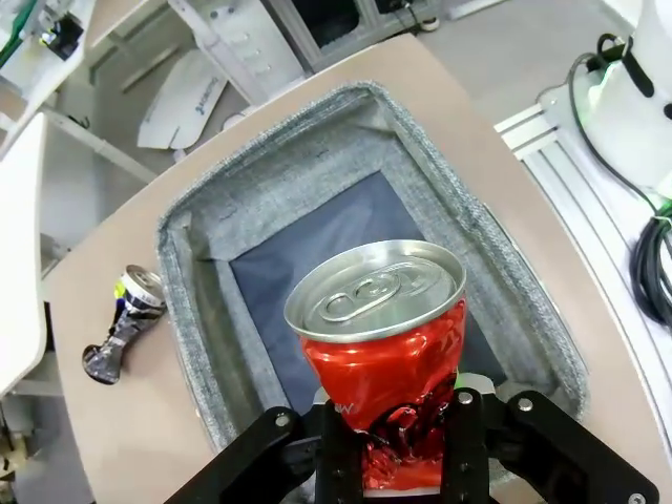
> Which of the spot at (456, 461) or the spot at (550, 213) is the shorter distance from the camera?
the spot at (456, 461)
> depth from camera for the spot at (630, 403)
8.6 in
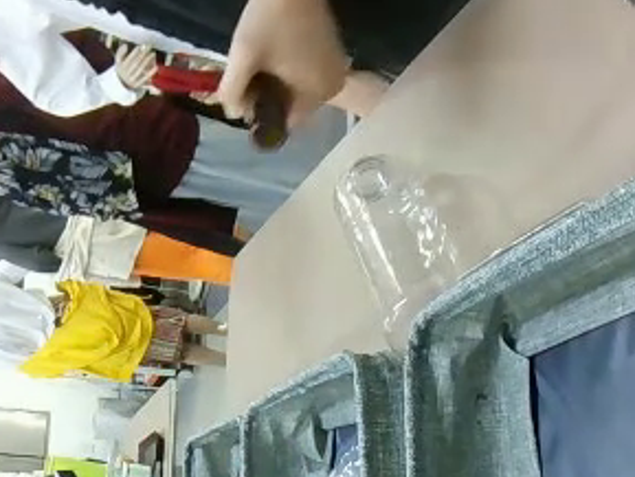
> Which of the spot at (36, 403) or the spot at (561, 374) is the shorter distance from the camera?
the spot at (561, 374)
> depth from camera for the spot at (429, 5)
31.8 in
